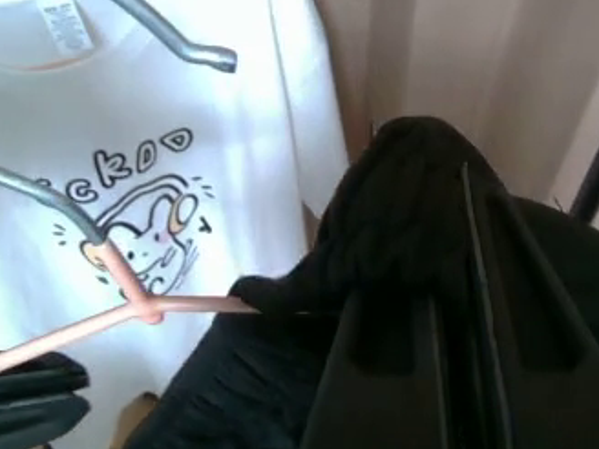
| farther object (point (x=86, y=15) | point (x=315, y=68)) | point (x=315, y=68) |
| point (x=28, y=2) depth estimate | 49.9 centimetres |
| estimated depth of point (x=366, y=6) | 62.8 centimetres |
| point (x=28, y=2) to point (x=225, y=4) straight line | 16.3 centimetres |
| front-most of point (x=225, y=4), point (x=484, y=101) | point (x=225, y=4) |
